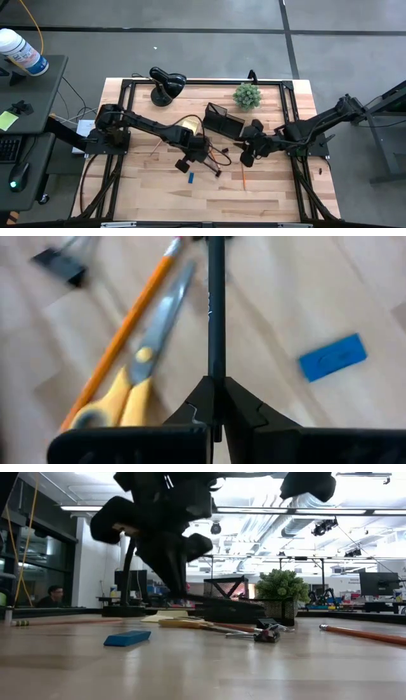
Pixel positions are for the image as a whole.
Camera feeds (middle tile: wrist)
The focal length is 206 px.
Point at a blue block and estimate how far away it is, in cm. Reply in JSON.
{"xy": [333, 356], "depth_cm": 14.8}
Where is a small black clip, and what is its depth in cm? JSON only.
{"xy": [60, 264], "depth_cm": 15.4}
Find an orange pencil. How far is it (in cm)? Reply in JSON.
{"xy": [130, 324], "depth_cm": 15.4}
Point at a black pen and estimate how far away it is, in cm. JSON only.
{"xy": [216, 311], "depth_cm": 10.2}
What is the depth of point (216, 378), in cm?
9.9
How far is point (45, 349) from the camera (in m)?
0.158
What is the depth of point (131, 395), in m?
0.151
